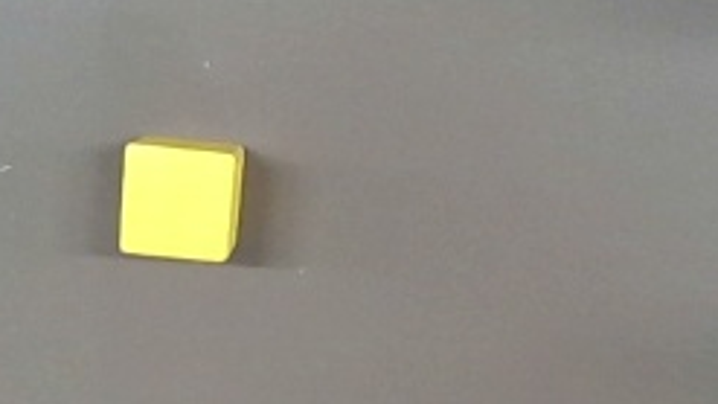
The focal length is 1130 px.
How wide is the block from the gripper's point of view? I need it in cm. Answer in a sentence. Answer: My estimate is 5.4 cm.
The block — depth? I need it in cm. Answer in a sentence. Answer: That's 50.2 cm.
